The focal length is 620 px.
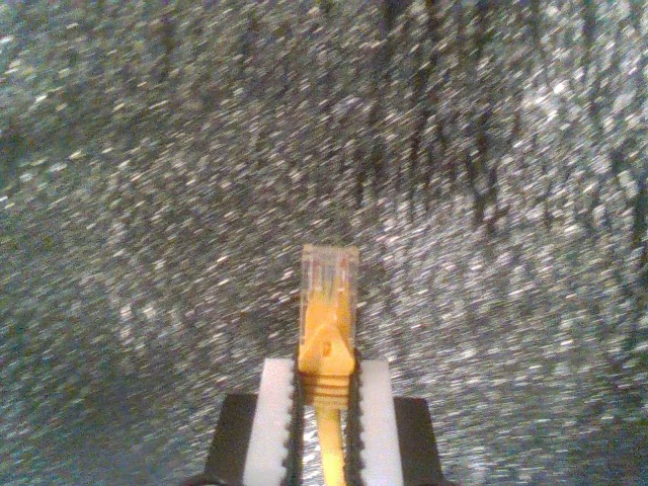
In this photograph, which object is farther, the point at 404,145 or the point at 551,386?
the point at 551,386

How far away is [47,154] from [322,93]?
132 mm

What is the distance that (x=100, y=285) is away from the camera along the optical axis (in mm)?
307

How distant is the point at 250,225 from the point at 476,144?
11.1 centimetres

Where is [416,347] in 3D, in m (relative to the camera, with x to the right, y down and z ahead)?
(0.042, 0.053, 0.307)

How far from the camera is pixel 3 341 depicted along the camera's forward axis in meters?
0.320

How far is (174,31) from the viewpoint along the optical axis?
26.8cm

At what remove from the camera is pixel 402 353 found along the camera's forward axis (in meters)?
0.308

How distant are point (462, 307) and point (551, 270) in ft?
0.146

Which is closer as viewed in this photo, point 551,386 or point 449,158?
point 449,158

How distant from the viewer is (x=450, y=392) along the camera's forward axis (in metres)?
0.313

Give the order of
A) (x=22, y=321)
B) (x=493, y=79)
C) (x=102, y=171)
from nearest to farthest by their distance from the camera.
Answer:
(x=493, y=79) < (x=102, y=171) < (x=22, y=321)

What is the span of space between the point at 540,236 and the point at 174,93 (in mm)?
178

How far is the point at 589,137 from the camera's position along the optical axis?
0.271m

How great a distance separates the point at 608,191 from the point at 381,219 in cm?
10.1

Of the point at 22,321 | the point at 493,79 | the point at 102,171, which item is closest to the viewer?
the point at 493,79

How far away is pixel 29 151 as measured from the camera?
0.950ft

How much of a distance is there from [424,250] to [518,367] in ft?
0.251

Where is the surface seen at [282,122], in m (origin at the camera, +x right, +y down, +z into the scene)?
(-0.022, -0.053, 0.277)

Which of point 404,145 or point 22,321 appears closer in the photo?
point 404,145

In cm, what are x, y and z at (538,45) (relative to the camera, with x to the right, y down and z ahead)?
(8.6, -8.2, 26.0)

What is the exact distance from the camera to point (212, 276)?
0.302m

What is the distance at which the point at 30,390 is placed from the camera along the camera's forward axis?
0.327m
